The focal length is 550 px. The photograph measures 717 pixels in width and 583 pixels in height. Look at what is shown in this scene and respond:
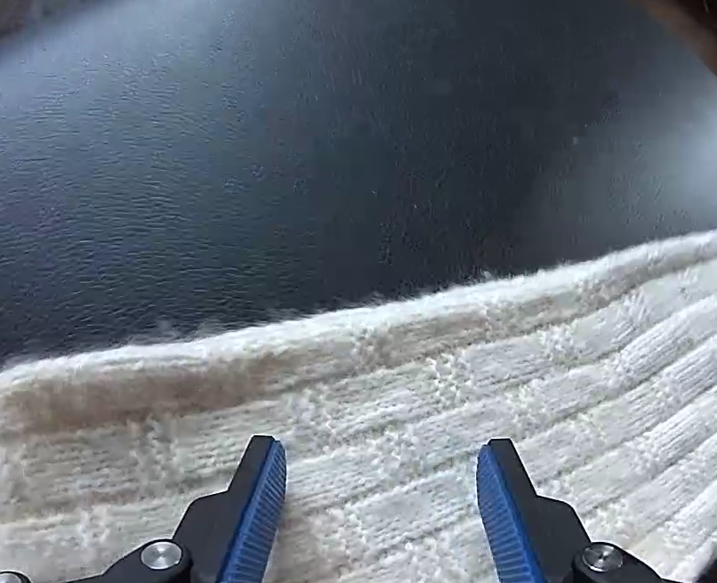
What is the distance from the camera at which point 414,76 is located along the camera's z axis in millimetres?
213

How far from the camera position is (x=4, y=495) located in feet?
0.358

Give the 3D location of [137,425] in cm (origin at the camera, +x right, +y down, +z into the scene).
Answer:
(-5.6, 3.3, 12.7)

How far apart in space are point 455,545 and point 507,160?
142 millimetres

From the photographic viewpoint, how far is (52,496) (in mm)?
113

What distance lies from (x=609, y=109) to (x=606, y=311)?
0.390 feet

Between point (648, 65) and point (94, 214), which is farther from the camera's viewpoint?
point (648, 65)

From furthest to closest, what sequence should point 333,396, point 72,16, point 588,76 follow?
1. point 588,76
2. point 72,16
3. point 333,396

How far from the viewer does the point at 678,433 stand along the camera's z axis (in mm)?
166

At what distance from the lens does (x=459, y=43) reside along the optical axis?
231 millimetres

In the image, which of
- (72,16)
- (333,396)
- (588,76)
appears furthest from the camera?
(588,76)

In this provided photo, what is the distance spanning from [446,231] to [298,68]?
0.285 ft

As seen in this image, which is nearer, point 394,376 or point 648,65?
point 394,376

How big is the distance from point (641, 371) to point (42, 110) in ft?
0.765

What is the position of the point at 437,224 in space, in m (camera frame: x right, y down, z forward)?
(0.026, -0.023, 0.183)

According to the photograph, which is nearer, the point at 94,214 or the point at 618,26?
the point at 94,214

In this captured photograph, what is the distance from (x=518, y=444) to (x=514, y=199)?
92 millimetres

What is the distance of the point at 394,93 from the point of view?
20.6 centimetres

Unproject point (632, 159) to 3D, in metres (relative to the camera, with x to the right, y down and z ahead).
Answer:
(0.127, -0.062, 0.228)

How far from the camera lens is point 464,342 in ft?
0.530

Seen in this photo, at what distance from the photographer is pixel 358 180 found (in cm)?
18.3

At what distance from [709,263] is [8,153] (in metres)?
0.285

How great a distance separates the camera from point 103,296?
0.146 m
